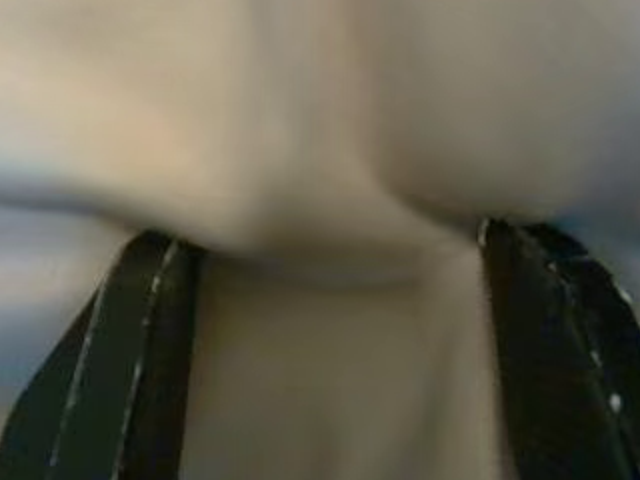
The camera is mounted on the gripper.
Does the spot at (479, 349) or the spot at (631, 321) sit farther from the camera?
spot at (479, 349)
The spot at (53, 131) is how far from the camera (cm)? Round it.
8
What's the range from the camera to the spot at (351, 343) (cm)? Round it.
10
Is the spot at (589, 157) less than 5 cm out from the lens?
Nope.
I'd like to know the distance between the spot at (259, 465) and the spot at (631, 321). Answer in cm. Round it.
5
